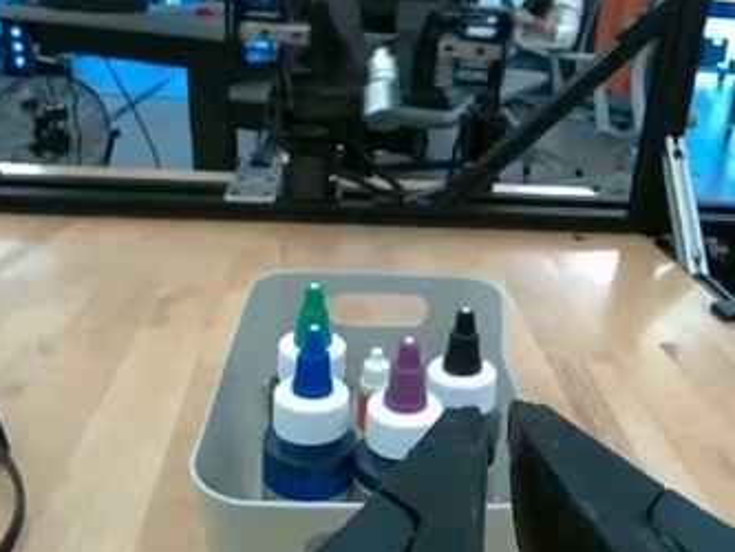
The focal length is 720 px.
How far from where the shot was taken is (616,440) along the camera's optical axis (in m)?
0.409

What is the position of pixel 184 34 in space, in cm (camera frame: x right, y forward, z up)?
(-27.0, 109.3, 35.8)

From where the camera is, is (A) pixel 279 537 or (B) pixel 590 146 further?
(B) pixel 590 146

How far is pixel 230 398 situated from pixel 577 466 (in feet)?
0.822

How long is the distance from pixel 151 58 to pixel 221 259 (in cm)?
61.2

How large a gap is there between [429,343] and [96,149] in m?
3.049

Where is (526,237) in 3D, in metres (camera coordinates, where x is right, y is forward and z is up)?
(0.165, 0.730, 0.040)

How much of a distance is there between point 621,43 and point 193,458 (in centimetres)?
60.9

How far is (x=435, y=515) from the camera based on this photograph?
6.9 cm

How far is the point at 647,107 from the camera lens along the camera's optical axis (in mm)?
719

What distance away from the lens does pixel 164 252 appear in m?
0.643

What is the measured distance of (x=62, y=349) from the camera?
0.481 metres

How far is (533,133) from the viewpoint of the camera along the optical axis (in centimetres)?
72.1

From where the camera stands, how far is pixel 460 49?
0.495m

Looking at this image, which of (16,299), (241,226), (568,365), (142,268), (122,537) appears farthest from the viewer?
(241,226)

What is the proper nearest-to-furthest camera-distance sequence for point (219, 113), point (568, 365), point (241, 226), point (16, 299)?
point (568, 365)
point (16, 299)
point (241, 226)
point (219, 113)

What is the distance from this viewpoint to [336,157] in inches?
29.40

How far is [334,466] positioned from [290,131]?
0.520m

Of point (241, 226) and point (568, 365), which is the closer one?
point (568, 365)

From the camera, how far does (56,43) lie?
1.168 metres

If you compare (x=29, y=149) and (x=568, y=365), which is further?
(x=29, y=149)

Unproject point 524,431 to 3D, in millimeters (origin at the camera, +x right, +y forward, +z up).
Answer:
(21, 93, -21)

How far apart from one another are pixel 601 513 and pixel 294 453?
0.199 metres
